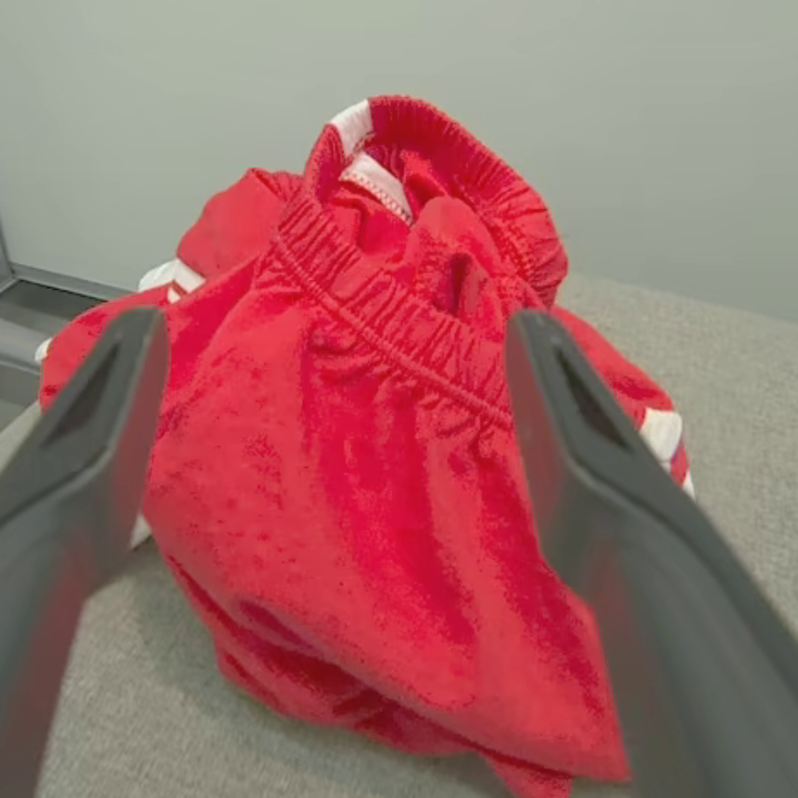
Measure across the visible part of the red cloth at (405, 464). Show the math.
Actual size ≈ 18.8 cm
Edge pixels: (373, 738), (446, 117)
Size in pixels = √((446 − 373)² + (738 − 117)²) = 625 px
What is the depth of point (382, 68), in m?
0.67
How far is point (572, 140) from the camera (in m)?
0.64
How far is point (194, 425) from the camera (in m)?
0.19
